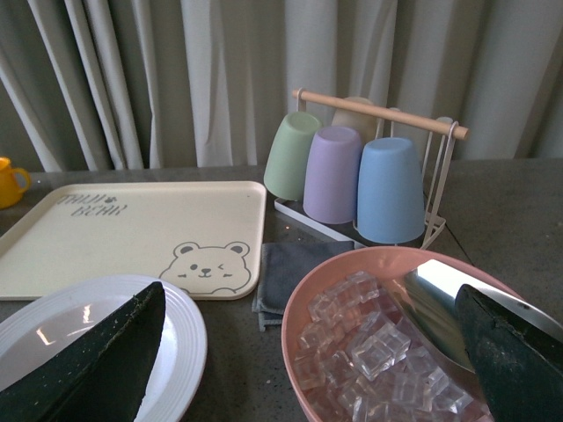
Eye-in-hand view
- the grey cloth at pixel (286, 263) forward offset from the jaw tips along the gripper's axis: 269 millimeters
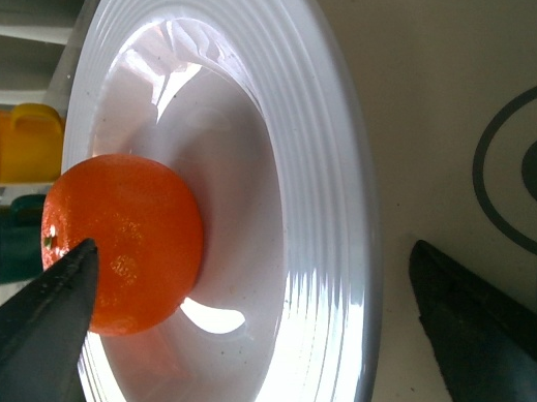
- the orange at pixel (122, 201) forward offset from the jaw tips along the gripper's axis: 45 millimeters
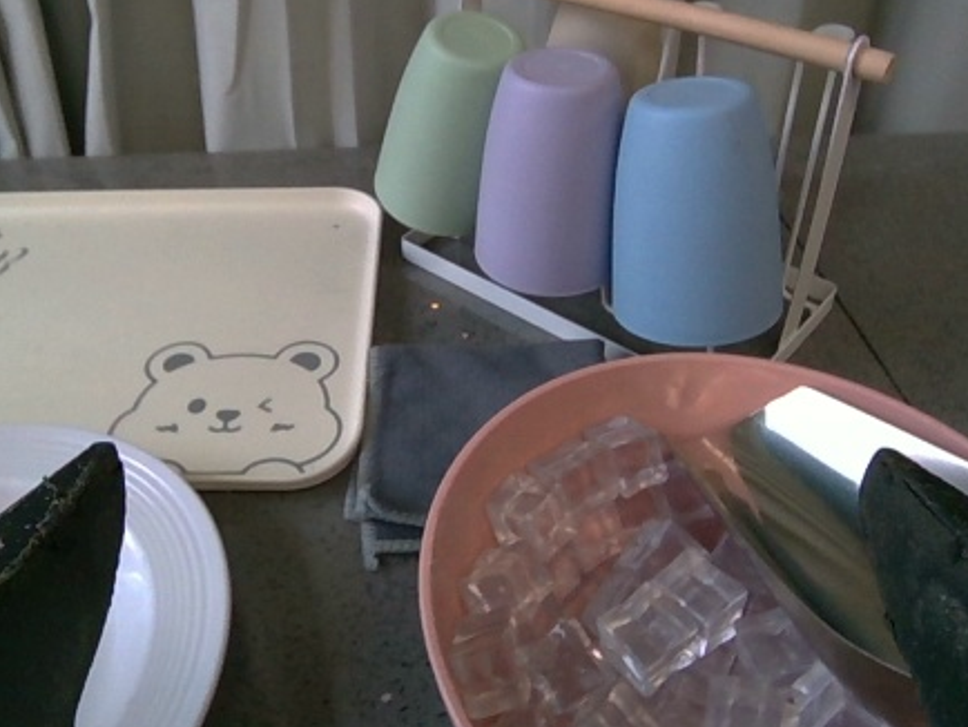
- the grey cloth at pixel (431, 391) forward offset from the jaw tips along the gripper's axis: 271 millimeters
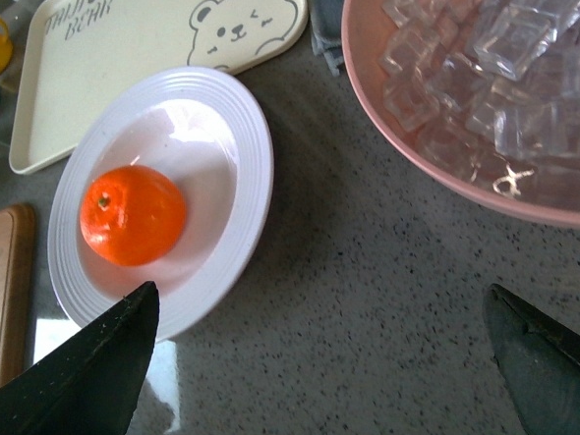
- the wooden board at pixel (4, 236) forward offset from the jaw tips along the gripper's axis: 250 millimeters
